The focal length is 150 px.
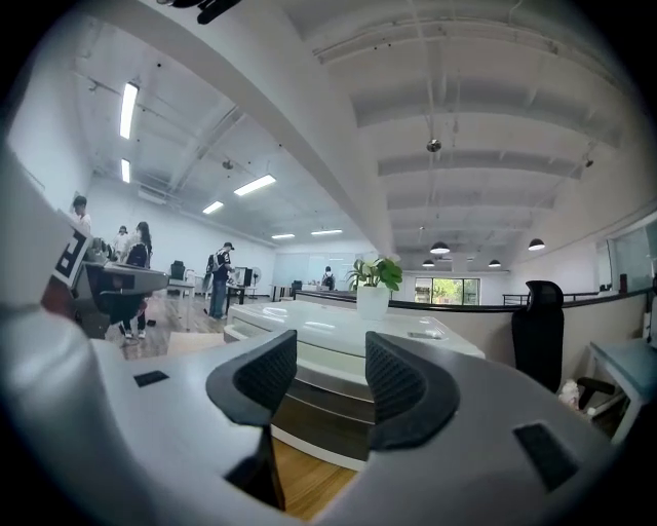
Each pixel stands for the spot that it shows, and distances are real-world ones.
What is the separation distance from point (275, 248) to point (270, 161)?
370.4cm

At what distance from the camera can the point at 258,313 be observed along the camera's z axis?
247 millimetres

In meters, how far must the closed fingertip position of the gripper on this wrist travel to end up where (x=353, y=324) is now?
0.169

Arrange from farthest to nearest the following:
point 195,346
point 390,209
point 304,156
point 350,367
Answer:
point 390,209
point 304,156
point 195,346
point 350,367

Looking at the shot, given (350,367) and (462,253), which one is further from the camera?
(462,253)

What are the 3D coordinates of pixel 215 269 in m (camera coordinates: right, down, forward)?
(-2.311, 0.210, 2.709)

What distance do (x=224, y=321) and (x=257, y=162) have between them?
11.450 feet

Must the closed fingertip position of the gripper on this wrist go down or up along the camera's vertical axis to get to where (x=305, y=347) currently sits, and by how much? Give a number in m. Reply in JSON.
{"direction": "down", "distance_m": 0.066}

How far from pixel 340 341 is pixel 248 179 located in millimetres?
4489

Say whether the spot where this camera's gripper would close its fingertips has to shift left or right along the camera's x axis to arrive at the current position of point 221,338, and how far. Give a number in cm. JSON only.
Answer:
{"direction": "left", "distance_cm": 52.4}

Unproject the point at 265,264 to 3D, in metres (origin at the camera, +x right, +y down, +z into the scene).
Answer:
(-2.571, 0.211, 5.921)

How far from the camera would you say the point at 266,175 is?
237.8 cm

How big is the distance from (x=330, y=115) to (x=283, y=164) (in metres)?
2.164

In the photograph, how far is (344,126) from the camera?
5.169 feet

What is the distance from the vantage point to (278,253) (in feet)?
19.923

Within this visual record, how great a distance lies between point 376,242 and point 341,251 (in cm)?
206.7

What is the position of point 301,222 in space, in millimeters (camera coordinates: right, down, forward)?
(-1115, -1442, 5919)

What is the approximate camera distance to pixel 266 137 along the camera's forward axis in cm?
230.3

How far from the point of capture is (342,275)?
5.366 m

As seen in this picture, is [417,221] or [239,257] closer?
[417,221]

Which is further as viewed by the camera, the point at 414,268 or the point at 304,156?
the point at 414,268

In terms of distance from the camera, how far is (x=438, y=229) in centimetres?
480.8

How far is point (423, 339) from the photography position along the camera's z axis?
18.2 centimetres

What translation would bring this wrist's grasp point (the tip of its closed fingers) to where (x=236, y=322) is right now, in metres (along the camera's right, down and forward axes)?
(-0.171, 0.067, 0.152)

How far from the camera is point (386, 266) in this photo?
0.303 meters

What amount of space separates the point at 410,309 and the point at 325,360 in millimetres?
765

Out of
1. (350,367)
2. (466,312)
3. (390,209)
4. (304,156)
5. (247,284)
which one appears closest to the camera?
(350,367)
